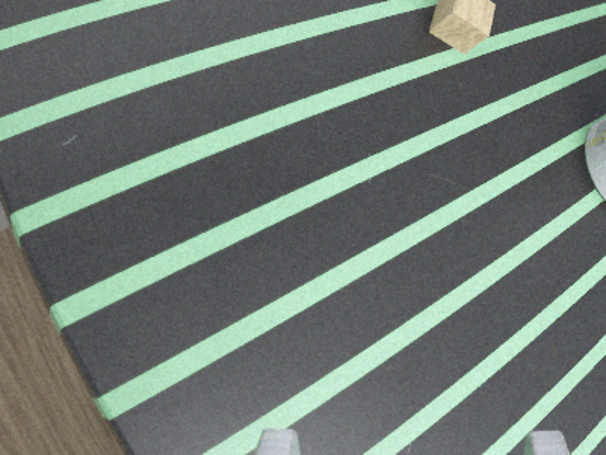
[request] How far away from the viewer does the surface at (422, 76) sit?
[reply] 33.5 cm
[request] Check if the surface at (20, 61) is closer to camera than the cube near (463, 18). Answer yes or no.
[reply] yes
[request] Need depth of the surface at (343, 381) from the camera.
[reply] 27.3 cm
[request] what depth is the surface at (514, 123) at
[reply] 35.6 cm
